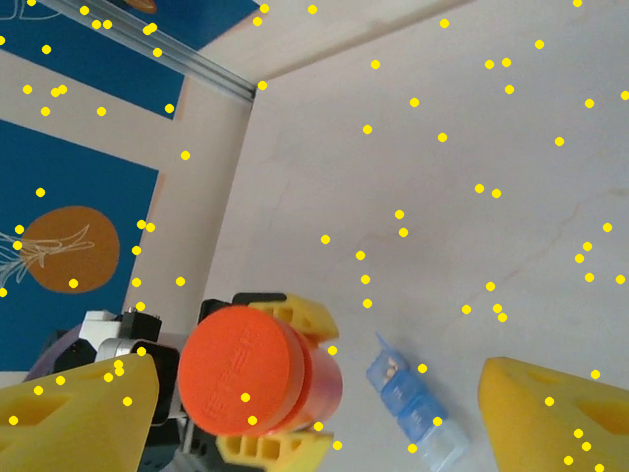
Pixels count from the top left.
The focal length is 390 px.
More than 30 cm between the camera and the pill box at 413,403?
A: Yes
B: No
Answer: A
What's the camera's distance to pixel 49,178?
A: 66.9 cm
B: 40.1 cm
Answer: A
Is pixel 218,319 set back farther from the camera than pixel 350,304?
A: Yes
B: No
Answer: B
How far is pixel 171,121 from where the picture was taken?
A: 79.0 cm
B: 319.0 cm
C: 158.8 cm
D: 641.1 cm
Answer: A
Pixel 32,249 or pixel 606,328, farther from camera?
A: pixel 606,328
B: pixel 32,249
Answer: B
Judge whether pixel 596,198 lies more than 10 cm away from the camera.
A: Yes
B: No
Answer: A
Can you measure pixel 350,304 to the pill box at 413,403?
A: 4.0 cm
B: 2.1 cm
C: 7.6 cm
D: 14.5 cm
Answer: D
